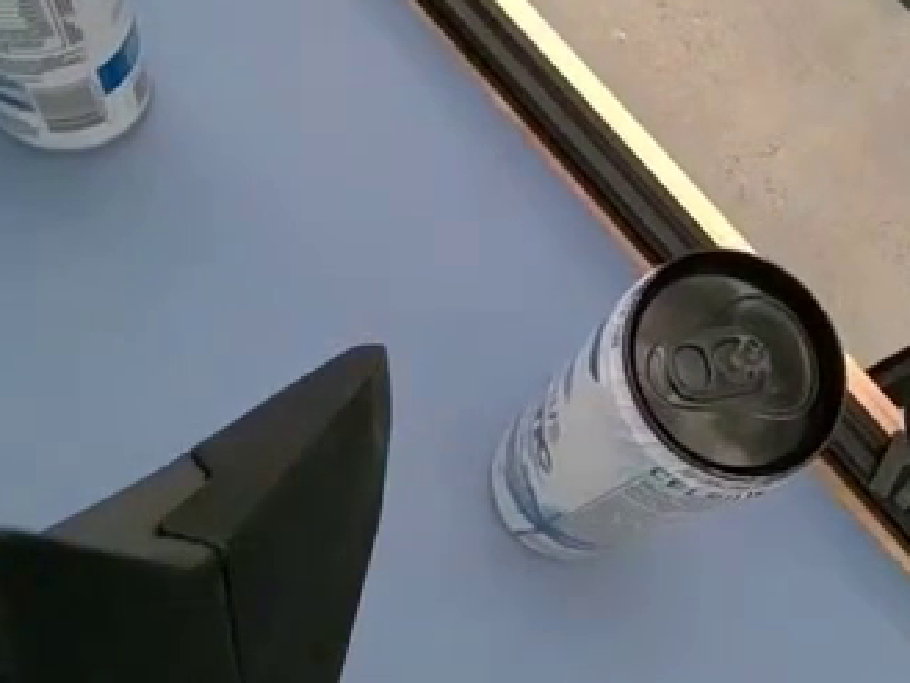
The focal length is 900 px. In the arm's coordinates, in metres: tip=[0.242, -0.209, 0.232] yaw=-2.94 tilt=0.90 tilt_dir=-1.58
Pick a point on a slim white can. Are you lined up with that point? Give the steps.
Slim white can: at (681, 413)
Where the gripper would land if it went straight down: (438, 610)
Error right in the picture ≈ 0.032 m
Error up in the picture ≈ 0.024 m
Picture right, in the arm's axes = (cos(yaw), sin(yaw)) = (cos(-2.94), sin(-2.94)) = (-0.980, -0.200)
Picture up, in the arm's axes = (-sin(yaw), cos(yaw)) = (0.200, -0.980)
Move = error right * picture right + error up * picture up = 0.032 * (-0.980, -0.200) + 0.024 * (0.200, -0.980) = (-0.027, -0.030) m
Target = tip + move = (0.242, -0.209) + (-0.027, -0.030) = (0.215, -0.239) m
Length of the move = sqrt((-0.027)^2 + (-0.030)^2) = 0.040 m
Lined up (within 0.02 m)? 0.040 >= 0.02, so no
